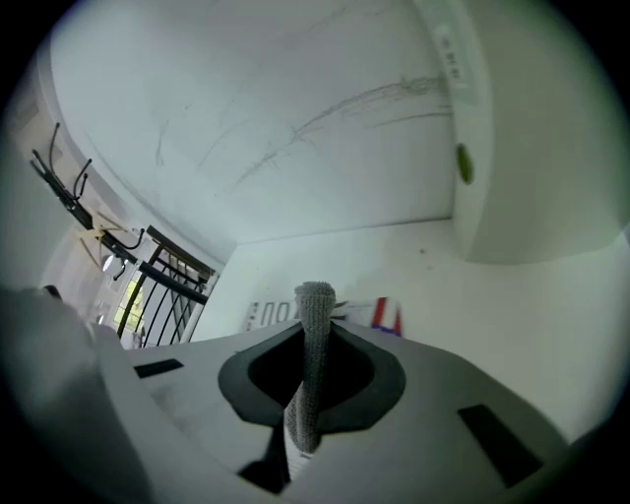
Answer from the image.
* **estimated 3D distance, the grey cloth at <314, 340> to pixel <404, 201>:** 0.16 metres.
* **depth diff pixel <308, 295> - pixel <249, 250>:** -0.26 metres.
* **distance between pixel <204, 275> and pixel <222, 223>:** 2.87 metres.
